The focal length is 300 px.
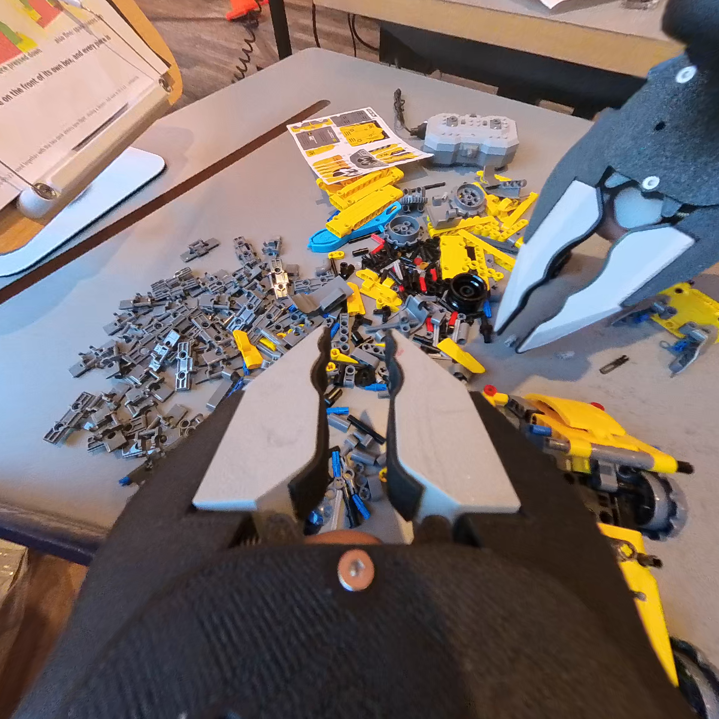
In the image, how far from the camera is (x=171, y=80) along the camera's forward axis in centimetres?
35.0

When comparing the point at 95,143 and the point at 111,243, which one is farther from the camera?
the point at 111,243

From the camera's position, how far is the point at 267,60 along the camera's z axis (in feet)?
7.138

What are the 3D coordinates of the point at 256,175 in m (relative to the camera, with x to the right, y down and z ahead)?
(-0.126, -0.225, 0.368)

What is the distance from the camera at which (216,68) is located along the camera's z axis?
2.107 meters

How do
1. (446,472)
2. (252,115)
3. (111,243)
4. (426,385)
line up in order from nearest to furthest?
(446,472) < (426,385) < (111,243) < (252,115)

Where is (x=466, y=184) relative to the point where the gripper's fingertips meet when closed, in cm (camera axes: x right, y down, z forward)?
(11.3, -16.9, 16.4)

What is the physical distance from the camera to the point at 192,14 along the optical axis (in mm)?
2646

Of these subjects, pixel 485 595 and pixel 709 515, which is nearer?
pixel 485 595

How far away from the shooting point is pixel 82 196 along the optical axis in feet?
1.142

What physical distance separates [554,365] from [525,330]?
0.121 feet

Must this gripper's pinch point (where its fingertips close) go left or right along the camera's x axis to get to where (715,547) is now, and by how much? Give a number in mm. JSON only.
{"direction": "right", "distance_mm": 208}

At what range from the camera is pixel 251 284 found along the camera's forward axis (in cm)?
26.4

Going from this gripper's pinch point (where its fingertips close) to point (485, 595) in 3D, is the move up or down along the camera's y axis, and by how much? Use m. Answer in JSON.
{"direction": "down", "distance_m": 0.052}

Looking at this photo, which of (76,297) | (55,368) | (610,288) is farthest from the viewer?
(76,297)

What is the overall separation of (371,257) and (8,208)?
28.1cm

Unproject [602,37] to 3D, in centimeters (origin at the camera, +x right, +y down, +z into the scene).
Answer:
(28.7, -37.9, 35.6)

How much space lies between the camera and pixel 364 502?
0.192m

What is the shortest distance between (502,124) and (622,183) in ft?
0.809

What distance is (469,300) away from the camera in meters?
0.244

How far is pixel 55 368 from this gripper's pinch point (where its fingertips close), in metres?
0.261

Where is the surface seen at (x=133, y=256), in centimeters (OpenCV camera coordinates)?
(-22.8, -10.4, 30.4)

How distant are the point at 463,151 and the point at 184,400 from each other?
384 mm

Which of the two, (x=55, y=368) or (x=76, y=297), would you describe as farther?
(x=76, y=297)

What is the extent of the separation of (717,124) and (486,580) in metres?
0.216

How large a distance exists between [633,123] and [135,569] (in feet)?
0.844

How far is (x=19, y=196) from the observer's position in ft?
0.746
